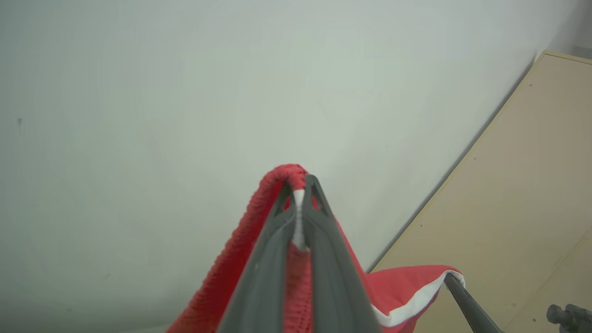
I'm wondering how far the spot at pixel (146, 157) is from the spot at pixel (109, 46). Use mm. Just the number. 159
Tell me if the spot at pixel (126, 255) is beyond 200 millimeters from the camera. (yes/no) Yes
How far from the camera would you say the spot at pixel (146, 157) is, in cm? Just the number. 35.5
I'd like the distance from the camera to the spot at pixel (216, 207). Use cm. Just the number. 48.4
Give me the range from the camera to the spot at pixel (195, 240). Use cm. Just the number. 48.8
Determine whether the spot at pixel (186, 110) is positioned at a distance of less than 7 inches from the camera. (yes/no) No
